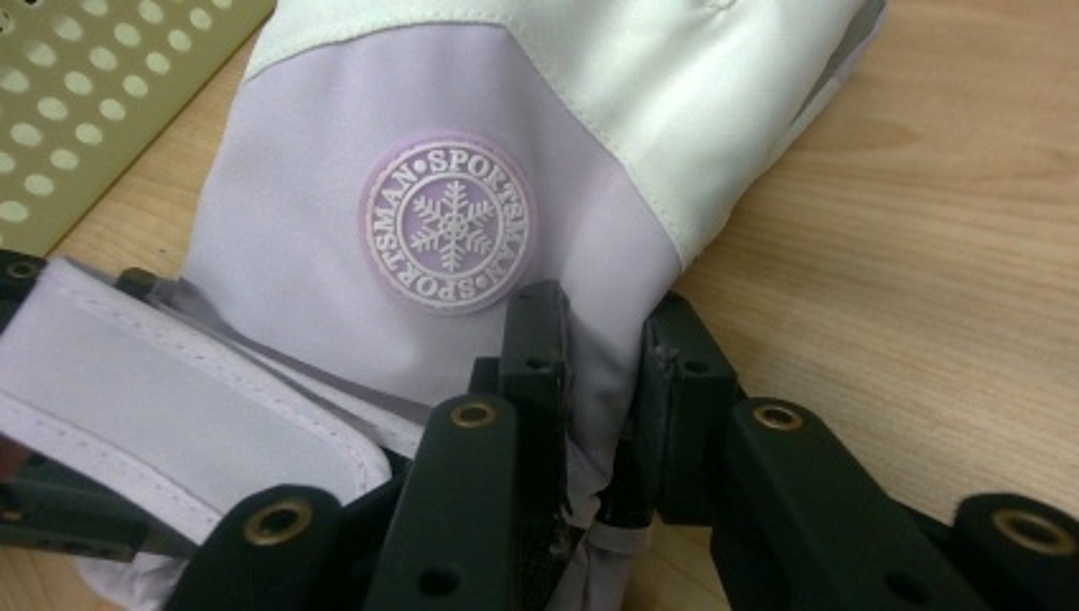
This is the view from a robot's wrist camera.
How wide must the gripper open to fit around the round badge at <449, 227>?
a. 0.06m
b. 0.08m
c. 0.03m
d. 0.04m
-> c
I need to know which of the round badge at <449, 227> and the basket at <90, 87> is farther from the camera.
a. the round badge
b. the basket
-> b
